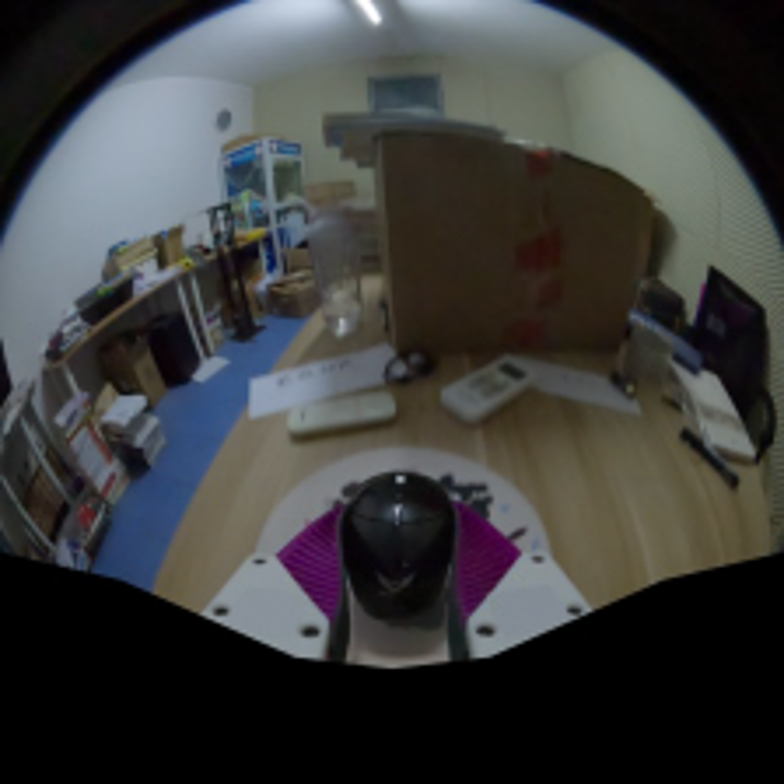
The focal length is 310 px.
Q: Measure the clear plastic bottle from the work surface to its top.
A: 19.8 centimetres
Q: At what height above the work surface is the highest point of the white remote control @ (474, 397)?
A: 1.9 centimetres
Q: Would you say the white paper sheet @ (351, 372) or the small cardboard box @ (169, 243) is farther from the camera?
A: The small cardboard box
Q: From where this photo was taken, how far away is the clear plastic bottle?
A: 43.0 centimetres
